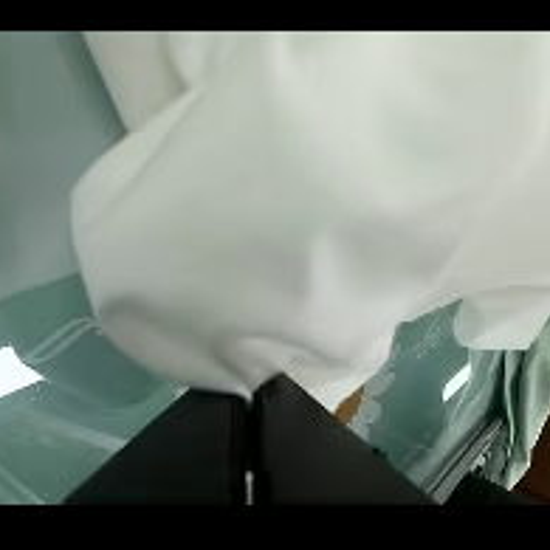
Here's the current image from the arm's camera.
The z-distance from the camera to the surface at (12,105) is 15.7 centimeters.
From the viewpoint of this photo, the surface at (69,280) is 18.9 centimeters away.
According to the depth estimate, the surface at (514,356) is 66.5 centimeters from the camera.
